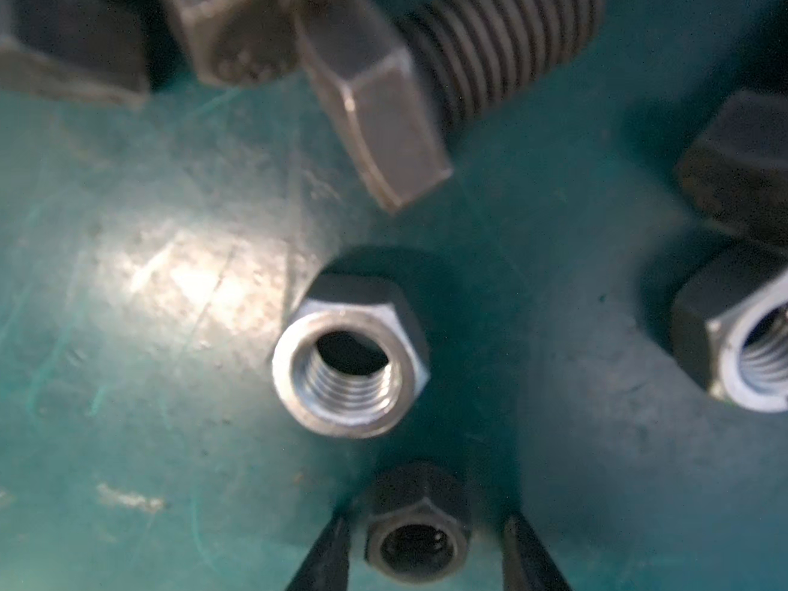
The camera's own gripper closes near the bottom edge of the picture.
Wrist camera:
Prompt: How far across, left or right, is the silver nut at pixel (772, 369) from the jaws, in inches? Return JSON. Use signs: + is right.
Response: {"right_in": 2.4}

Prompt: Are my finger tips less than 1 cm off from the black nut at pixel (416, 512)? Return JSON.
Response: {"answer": false}

